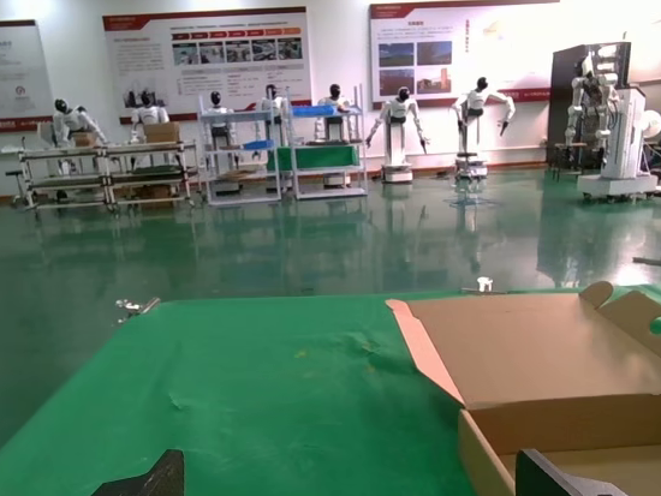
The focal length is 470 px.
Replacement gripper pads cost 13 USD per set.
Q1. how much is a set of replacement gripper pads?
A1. A set costs 13 USD.

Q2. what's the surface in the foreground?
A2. It's a table or worktop covered with a green sheet.

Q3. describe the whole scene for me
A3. This is an indoor robotics lab or workshop with a shiny green floor. Up front there's a green-covered surface with an open brown box on the right, and dark gripper tips show at the bottom edge. Along the back wall is a row of white and black humanoid-style robots behind racks and carts, with big posters above them.

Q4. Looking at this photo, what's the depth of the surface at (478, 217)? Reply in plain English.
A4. The camera is separated from the surface at (478, 217) by 4.16 meters.

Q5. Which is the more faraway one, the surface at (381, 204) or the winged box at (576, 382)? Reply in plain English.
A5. Comparing the surface at (381, 204) with the winged box at (576, 382), the object at greater depth is the surface at (381, 204).

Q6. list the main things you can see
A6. An open cardboard box, a green-covered table, several white and black robots, shelving racks and carts, and posters on the wall.

